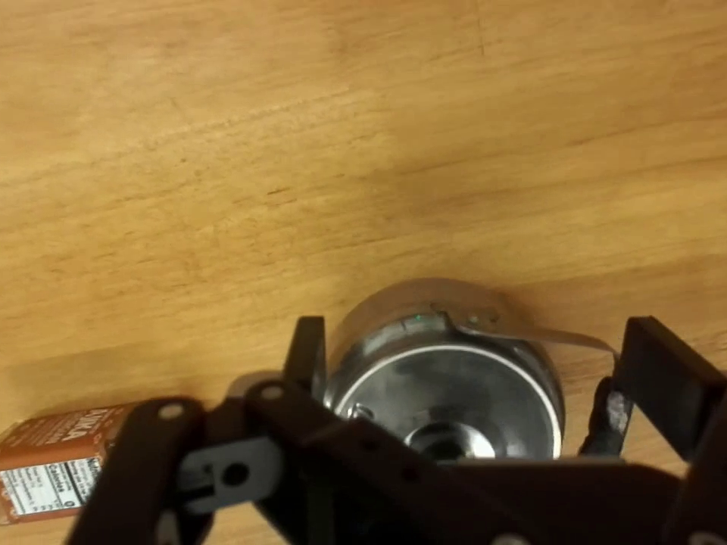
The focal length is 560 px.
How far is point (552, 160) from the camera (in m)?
0.266
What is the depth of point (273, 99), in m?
0.260
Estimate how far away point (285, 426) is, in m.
0.103
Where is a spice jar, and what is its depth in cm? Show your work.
Location: (42, 454)
Edge pixels: (52, 412), (67, 516)
Size in pixels = sqrt((67 - 52)^2 + (516 - 412)^2) = 105 px
True size ≈ 5.6 cm
Depth = focal length * true size / size in pixels = 560 * 5.6 / 105 = 29.9 cm
